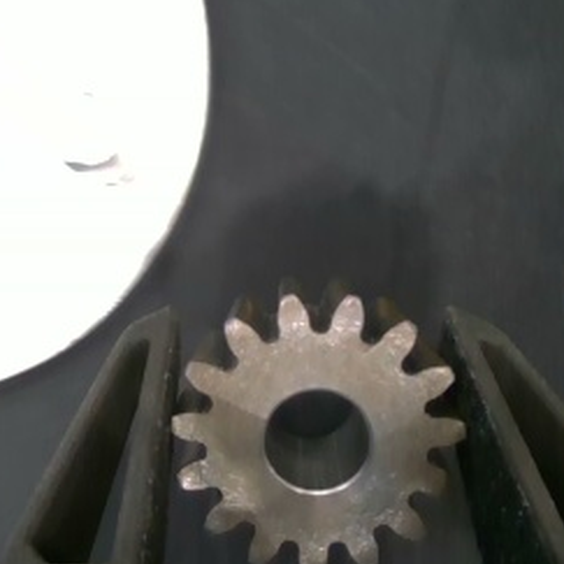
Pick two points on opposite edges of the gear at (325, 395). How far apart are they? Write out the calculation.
Real span ≈ 3.6 cm
Endpoints: (288, 540), (352, 295)
Apparent span = √((352 - 288)² + (540 - 295)²) = 253 px
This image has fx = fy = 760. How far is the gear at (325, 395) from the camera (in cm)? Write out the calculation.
Distance = focal length × real span / apparent span = 760 × 3.6 / 253 = 10.8 cm
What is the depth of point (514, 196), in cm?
15.4
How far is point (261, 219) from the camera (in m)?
0.160
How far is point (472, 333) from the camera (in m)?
0.108
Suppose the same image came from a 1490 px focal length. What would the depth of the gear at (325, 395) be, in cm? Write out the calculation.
Distance = focal length × real span / apparent span = 1490 × 3.6 / 253 = 21.2 cm
